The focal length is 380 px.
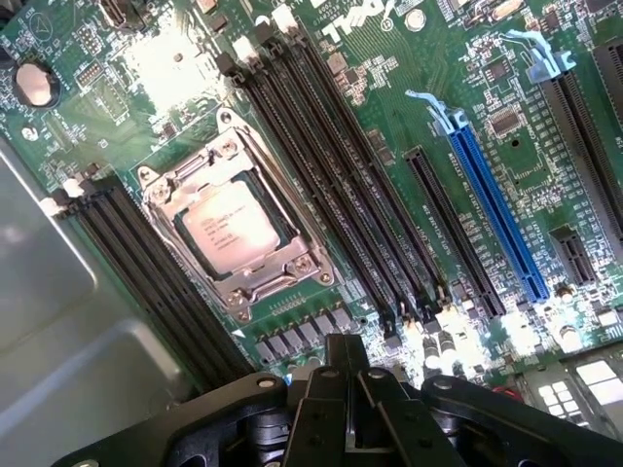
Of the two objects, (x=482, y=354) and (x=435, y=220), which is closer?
(x=435, y=220)

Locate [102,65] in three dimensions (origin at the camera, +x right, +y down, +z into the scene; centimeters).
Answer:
(-10.2, -8.5, 18.6)

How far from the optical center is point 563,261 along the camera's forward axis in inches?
6.74

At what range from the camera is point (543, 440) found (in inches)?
3.04

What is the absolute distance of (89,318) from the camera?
0.210m

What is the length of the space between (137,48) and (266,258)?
0.118 metres

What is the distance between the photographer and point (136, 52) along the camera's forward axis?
181 mm

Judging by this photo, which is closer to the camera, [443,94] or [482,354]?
[443,94]

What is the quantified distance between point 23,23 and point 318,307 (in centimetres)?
20.6

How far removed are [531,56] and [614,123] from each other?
0.143 ft

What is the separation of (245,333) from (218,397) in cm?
13.0

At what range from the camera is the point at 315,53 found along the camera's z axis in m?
0.162

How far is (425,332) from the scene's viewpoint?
0.185 meters

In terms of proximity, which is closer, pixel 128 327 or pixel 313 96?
pixel 313 96

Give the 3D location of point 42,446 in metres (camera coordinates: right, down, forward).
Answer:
(-0.118, 0.092, 0.166)

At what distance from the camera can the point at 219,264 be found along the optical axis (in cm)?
20.3

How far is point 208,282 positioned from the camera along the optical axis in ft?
0.704

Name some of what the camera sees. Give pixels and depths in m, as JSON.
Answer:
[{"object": "cpu cover", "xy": [284, 273], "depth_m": 0.199}]
